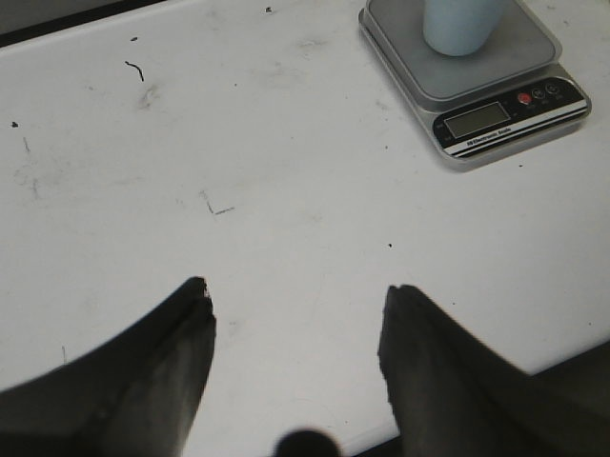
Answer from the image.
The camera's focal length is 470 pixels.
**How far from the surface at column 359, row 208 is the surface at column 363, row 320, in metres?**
around 0.095 metres

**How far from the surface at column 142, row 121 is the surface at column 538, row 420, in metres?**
around 0.441 metres

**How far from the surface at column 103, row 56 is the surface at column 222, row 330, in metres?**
around 0.321 metres

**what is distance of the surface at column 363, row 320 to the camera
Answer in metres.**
around 0.353 metres

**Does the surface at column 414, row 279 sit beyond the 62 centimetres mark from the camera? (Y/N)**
N

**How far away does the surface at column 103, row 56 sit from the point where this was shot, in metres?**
around 0.489 metres

